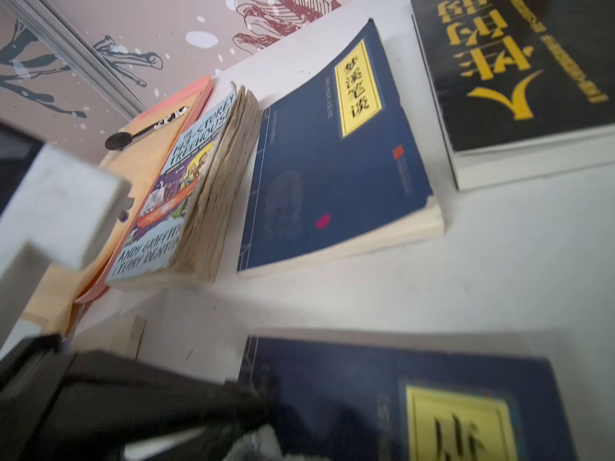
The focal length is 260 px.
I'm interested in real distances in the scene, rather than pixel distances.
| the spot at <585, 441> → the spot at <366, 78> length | 18.0 cm |
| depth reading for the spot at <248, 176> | 20.7 cm |
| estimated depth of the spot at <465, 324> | 9.9 cm |
